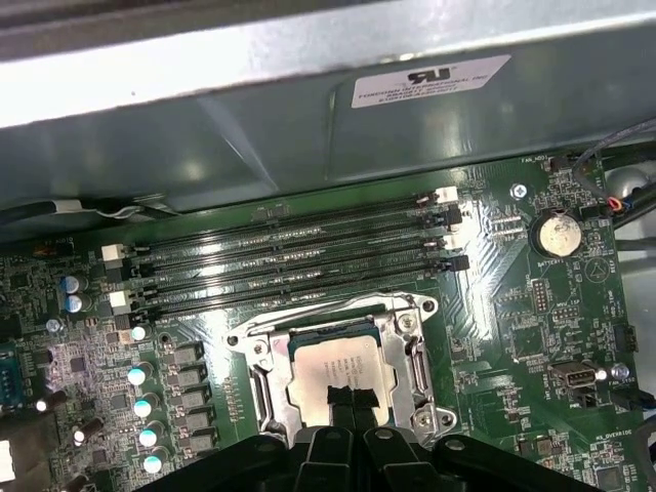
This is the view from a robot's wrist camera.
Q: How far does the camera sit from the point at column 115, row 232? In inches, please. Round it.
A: 8 in.
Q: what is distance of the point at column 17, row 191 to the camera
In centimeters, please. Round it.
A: 12 cm.
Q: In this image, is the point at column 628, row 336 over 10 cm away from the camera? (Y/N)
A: Y.
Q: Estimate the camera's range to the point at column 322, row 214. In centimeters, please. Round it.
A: 19 cm.
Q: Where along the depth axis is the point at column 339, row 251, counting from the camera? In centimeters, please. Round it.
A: 19 cm.
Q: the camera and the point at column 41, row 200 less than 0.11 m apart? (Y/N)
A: N.
